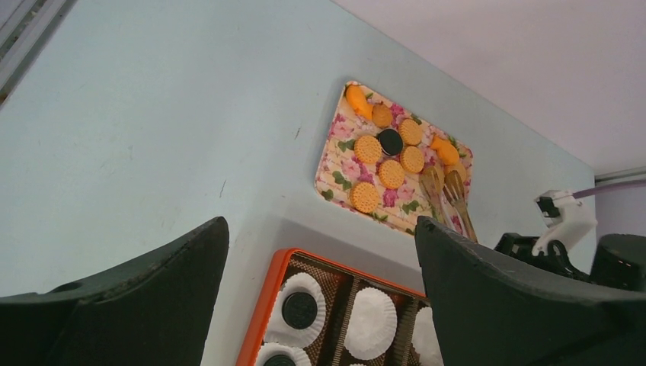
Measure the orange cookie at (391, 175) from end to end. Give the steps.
True size ≈ 4.7 cm
Edges: (391, 160), (391, 188)
Apparent size = 188 - 160 = 28 px
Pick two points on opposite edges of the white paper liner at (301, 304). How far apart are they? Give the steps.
True size ≈ 9.0 cm
Edges: (289, 345), (310, 275)
Apparent size = sqrt((310 - 289)^2 + (345 - 275)^2) = 73 px
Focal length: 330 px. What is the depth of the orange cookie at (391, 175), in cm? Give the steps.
Depth = focal length * true size / apparent size = 330 * 4.7 / 28 = 55.4 cm
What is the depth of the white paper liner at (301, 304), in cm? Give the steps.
Depth = focal length * true size / apparent size = 330 * 9.0 / 73 = 40.7 cm
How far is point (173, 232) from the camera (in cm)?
39.5
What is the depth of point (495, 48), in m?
0.579
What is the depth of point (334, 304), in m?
0.450
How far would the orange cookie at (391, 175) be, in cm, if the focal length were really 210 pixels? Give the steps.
Depth = focal length * true size / apparent size = 210 * 4.7 / 28 = 35.2 cm
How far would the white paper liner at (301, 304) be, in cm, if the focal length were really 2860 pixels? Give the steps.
Depth = focal length * true size / apparent size = 2860 * 9.0 / 73 = 352.6 cm
